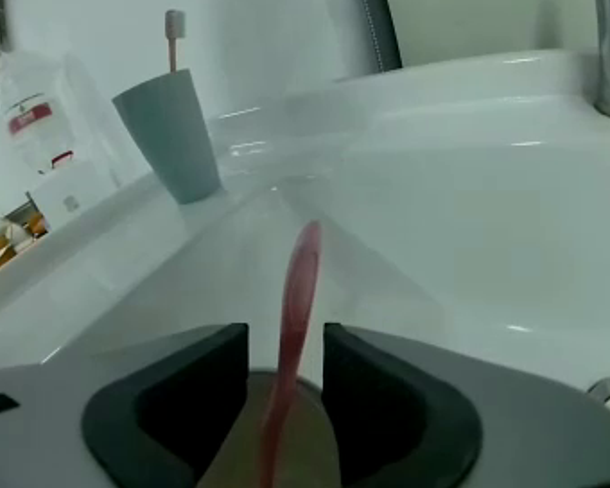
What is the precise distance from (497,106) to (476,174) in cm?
8.6

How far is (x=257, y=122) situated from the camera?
329 mm

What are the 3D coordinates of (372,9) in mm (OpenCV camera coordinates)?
(92, -288, 259)

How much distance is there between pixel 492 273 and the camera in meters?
0.179

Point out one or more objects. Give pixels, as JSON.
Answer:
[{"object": "pink toothbrush", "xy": [295, 295]}]

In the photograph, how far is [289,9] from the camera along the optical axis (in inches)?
9.26

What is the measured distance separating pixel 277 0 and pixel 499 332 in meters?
0.392

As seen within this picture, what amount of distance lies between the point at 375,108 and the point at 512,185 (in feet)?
0.504

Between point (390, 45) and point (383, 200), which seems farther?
point (390, 45)

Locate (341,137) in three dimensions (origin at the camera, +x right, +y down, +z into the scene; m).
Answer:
(0.038, -0.106, 0.256)

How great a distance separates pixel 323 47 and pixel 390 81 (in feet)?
0.286

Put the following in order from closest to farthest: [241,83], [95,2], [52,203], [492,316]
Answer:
[492,316] → [241,83] → [95,2] → [52,203]

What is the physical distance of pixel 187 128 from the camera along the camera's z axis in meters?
0.212

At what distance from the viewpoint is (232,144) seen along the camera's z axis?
366 mm

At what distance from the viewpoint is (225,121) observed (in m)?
0.365

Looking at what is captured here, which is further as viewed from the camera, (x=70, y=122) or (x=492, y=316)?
(x=70, y=122)

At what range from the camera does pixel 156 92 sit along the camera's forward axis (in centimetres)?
18.1

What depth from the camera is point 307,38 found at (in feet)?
0.823
